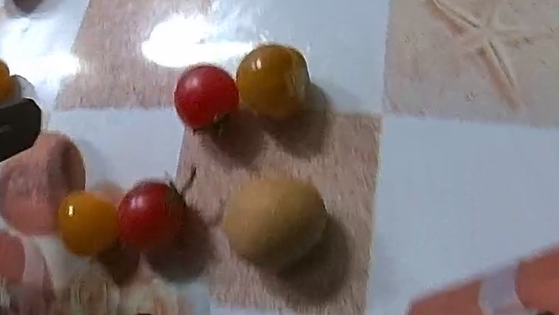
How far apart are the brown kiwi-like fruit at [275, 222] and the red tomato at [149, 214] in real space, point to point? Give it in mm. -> 40 mm.
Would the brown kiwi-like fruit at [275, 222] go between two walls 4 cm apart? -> Yes.
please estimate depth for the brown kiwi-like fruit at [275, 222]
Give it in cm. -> 11.6 cm.
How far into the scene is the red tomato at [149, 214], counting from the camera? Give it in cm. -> 12.4 cm.
